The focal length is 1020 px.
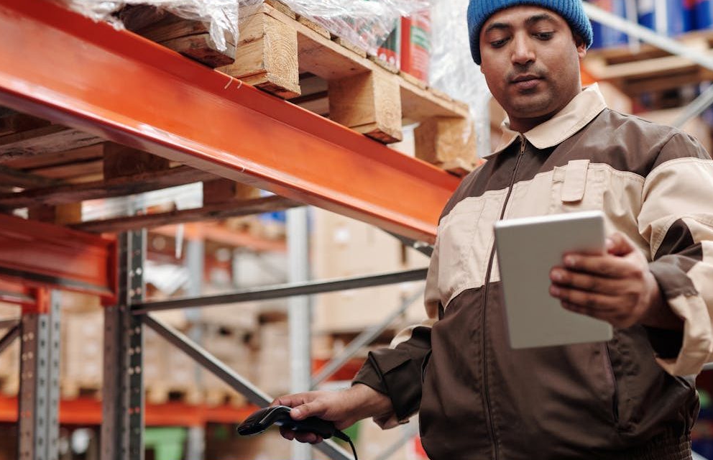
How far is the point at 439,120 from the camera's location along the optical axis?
310cm

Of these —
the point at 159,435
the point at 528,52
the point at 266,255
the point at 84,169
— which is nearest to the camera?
the point at 528,52

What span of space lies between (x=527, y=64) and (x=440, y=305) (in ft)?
1.98

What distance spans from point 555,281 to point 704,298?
0.34 metres

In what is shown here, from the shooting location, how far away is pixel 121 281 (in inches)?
156

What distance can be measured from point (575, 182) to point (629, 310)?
20.0 inches

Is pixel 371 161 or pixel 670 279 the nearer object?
pixel 670 279

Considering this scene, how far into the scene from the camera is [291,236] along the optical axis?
6.24 meters

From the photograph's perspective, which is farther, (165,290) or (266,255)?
(266,255)

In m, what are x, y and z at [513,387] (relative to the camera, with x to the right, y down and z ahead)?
(0.31, 0.31, 2.00)

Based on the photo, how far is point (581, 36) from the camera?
2335 mm

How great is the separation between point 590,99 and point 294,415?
0.96 metres

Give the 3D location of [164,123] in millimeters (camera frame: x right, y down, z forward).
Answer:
(-378, -211, 2020)

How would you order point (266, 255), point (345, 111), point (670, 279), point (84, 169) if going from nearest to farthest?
point (670, 279) < point (345, 111) < point (84, 169) < point (266, 255)

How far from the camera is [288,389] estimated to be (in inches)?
324

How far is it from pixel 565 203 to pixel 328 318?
5.29 m

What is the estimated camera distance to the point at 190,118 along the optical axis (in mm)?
2095

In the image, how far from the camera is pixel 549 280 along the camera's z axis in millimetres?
1611

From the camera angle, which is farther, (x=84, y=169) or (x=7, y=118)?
(x=84, y=169)

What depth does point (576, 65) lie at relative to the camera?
2264 mm

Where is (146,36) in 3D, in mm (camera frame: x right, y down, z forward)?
(-436, -403, 2127)

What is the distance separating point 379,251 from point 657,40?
223 cm

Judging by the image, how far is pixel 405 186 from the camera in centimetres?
289
